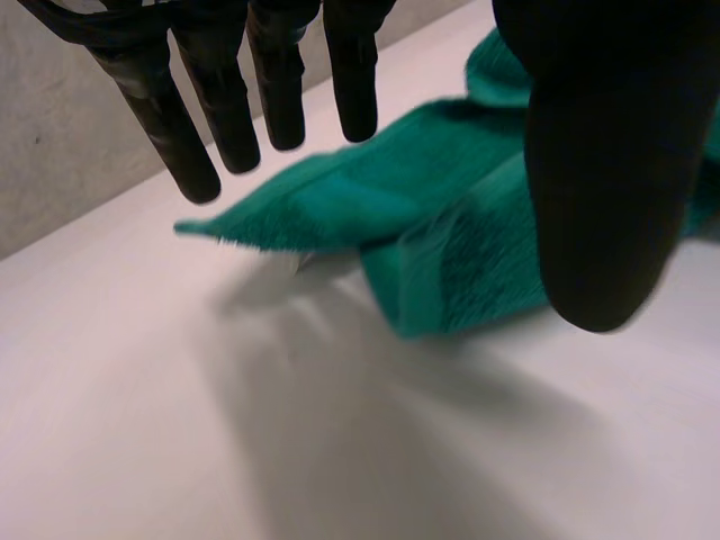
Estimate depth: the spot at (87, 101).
Looking through the camera, the spot at (87, 101) is about 54.7 cm away.

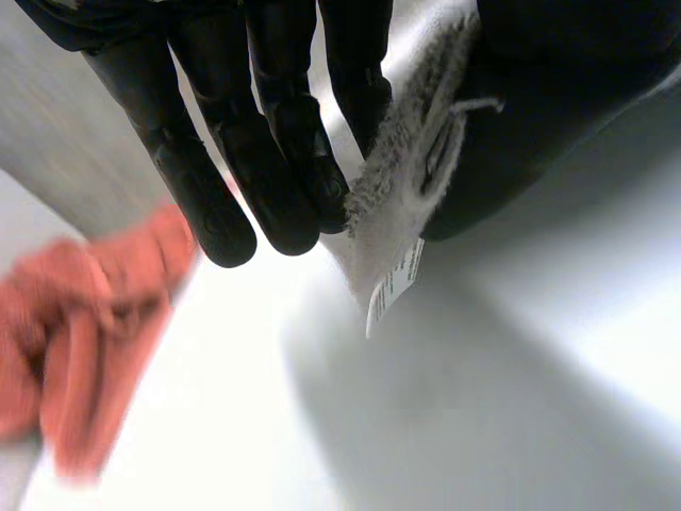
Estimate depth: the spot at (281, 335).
Looking through the camera, the spot at (281, 335) is about 24.1 cm away.

